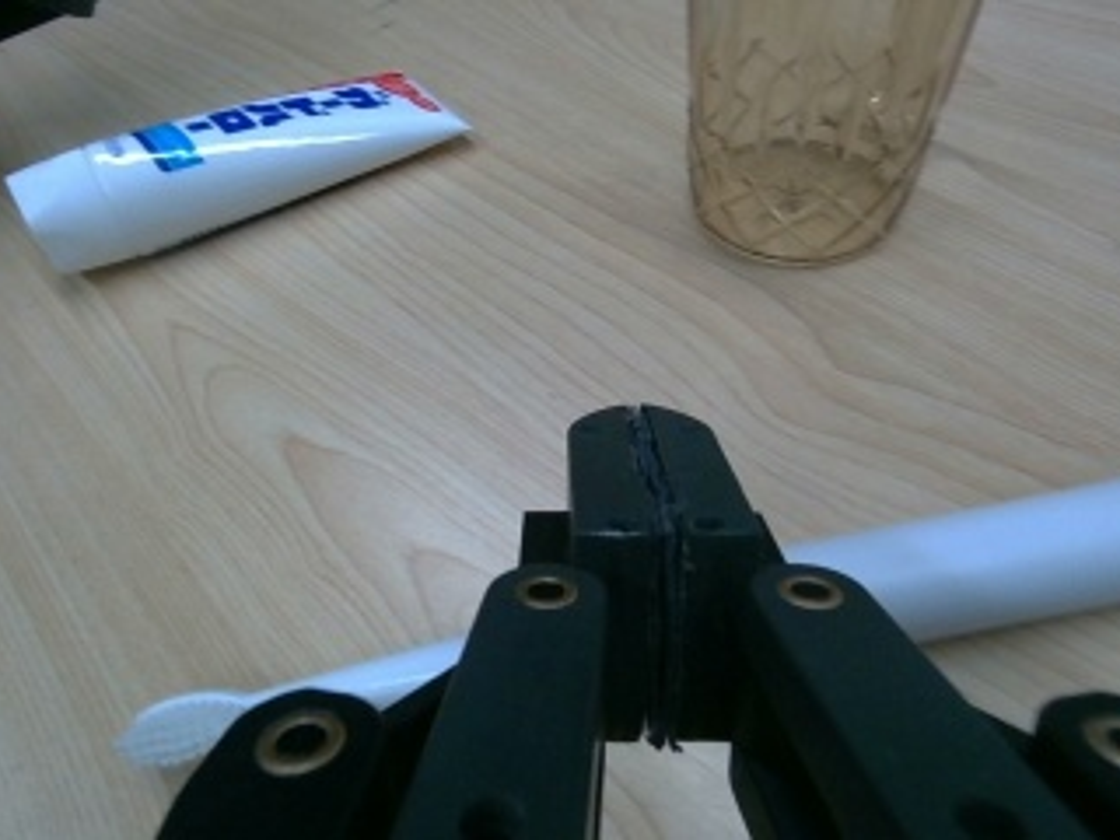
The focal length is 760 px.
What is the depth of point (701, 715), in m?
0.08
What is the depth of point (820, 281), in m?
0.24
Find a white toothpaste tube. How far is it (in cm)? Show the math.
Location: (152, 187)
Edge pixels: (33, 228), (428, 96)
Span in pixels = √((428 − 33)² + (228 − 96)²) = 416 px
Real span ≈ 14.3 cm
Depth = focal length × real span ÷ span in pixels = 760 × 14.3 ÷ 416 = 26.1 cm
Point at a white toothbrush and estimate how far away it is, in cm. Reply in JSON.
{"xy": [180, 726], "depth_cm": 16.7}
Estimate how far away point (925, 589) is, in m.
0.16
